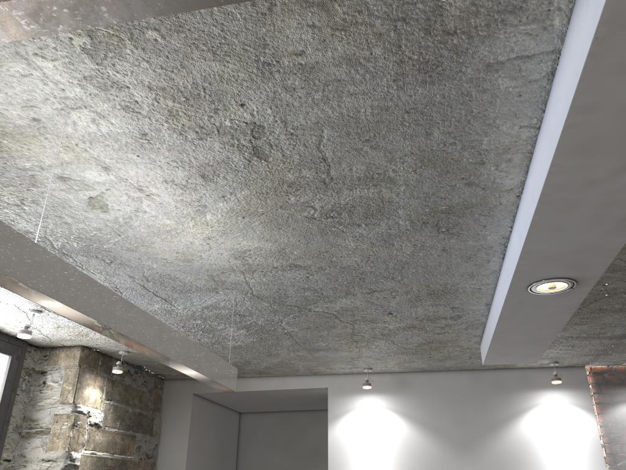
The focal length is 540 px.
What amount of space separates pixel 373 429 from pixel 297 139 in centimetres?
362

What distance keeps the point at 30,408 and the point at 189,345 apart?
2.40 m

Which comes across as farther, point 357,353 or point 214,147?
point 357,353

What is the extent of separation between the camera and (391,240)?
2.31 m

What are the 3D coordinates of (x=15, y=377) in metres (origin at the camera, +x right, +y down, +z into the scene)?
(-2.08, 1.00, 3.79)

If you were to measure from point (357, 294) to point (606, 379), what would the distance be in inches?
91.3

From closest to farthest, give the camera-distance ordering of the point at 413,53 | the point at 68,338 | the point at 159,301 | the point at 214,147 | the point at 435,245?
the point at 413,53 → the point at 214,147 → the point at 435,245 → the point at 159,301 → the point at 68,338

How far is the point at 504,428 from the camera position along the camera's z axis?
4.44 m

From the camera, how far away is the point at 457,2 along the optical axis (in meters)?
1.19

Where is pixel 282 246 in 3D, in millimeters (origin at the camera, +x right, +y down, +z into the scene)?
(-135, 49, 2373)

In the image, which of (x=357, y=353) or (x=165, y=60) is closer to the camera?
(x=165, y=60)

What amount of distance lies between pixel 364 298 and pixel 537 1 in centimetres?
201

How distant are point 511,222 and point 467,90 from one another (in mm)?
859

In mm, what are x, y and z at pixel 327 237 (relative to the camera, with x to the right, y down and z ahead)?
(63, 12, 2290)

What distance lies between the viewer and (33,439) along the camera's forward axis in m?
3.79

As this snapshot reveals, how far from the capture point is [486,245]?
2342 mm

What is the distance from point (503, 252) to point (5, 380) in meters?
3.35

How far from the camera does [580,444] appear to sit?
428cm

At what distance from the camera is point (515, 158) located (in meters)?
1.73

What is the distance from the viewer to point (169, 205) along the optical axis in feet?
6.72

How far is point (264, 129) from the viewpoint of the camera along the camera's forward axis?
1.62m

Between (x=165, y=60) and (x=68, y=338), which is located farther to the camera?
(x=68, y=338)

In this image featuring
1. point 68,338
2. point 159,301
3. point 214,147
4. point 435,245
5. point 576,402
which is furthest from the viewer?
point 576,402
